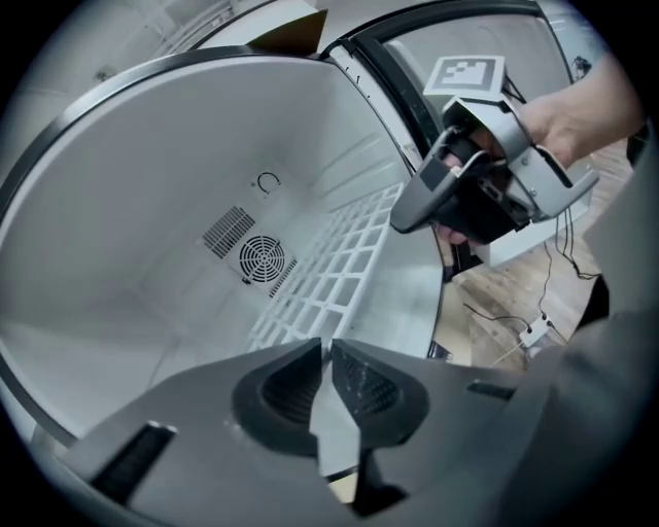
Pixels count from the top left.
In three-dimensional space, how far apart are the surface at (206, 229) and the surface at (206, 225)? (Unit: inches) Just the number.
0.2
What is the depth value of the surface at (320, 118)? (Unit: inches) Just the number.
7.3
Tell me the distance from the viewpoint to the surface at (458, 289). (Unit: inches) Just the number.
36.3
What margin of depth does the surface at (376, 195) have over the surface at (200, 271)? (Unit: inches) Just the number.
1.8
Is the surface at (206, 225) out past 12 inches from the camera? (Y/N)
N
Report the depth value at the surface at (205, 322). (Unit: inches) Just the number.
7.7
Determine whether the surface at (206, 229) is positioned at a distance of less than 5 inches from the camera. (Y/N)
N
